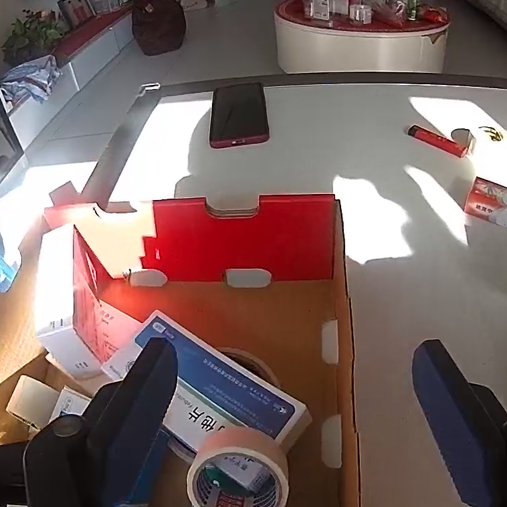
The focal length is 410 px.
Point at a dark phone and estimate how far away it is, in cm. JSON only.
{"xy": [238, 114], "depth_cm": 53.9}
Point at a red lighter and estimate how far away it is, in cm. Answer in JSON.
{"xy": [439, 140], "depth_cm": 47.6}
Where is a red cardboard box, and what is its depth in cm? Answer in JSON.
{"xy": [275, 236], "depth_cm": 30.8}
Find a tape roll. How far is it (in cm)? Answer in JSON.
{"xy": [238, 480], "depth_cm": 19.7}
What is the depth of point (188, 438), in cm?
21.4
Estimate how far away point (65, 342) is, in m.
0.234
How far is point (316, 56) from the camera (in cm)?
151.7
